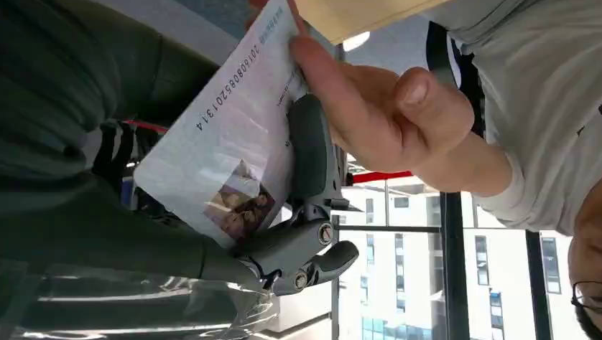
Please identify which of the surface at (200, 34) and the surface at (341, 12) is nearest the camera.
the surface at (341, 12)
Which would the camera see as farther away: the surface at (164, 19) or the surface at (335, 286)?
the surface at (335, 286)
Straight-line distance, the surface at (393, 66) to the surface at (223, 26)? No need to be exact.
4ft
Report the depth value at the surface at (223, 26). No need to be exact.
6ft
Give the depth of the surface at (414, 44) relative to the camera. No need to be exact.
6ft
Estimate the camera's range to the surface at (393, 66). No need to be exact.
7ft
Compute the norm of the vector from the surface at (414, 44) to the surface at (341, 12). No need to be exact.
5ft
